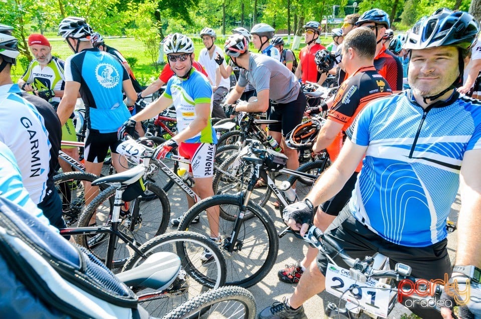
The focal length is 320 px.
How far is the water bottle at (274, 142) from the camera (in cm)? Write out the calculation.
Edge pixels: (267, 136), (281, 152)
Actual size ≈ 28.3 cm
Size in pixels = √((281 - 267)² + (152 - 136)²) = 21 px
Distance from the camera = focal length · actual size / size in pixels = 320 · 28.3 / 21 = 431.2 cm
